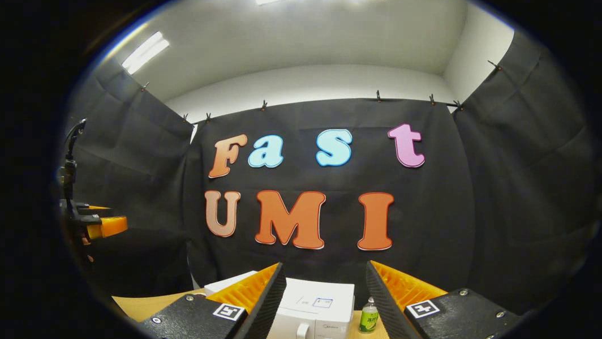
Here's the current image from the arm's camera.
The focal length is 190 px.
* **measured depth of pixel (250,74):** 189 cm.
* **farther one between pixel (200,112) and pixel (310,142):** Pixel (200,112).
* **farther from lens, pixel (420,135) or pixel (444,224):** Pixel (420,135).
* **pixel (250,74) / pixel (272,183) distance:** 181 cm.
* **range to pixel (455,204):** 60 cm.
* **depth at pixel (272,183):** 90 cm.
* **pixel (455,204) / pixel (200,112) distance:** 249 cm.
